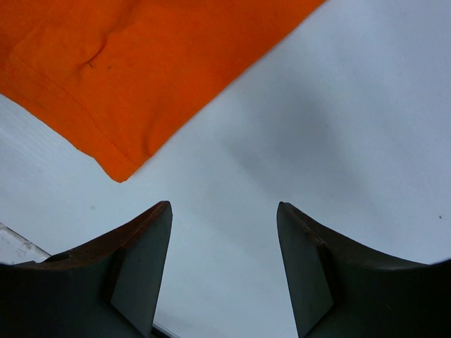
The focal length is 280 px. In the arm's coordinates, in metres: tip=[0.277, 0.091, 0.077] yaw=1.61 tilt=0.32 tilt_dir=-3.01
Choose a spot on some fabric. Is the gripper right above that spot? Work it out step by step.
Fabric: pixel (115, 73)
Where the gripper would land: (227, 144)
Offset right in the picture ≈ -0.074 m
Offset up in the picture ≈ 0.055 m
Picture right, in the arm's axes = (cos(yaw), sin(yaw)) = (cos(1.61), sin(1.61)) = (-0.039, 0.999)
Picture up, in the arm's axes = (-sin(yaw), cos(yaw)) = (-0.999, -0.039)
Move = offset right × picture right + offset up × picture up = -0.074 × (-0.039, 0.999) + 0.055 × (-0.999, -0.039) = (-0.052, -0.076) m
Target = tip + move = (0.277, 0.091) + (-0.052, -0.076) = (0.225, 0.015) m
Length of the move = √((-0.052)² + (-0.076)²) = 0.092 m
Lined up (within 0.02 m)? 0.092 ≥ 0.02, so no
